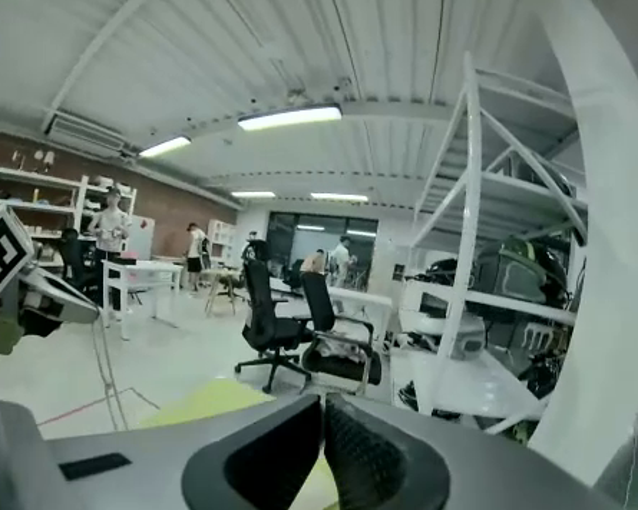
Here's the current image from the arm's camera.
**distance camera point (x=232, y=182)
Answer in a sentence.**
That's 5.08 meters.

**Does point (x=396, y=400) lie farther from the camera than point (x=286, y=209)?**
No

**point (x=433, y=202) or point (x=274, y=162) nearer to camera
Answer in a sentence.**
That would be point (x=433, y=202).

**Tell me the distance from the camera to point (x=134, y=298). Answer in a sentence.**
The camera is 3.23 meters from point (x=134, y=298).

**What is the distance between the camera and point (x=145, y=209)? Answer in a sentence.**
It's 4.11 meters away.

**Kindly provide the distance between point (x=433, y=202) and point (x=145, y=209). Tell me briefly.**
Around 5.39 meters.

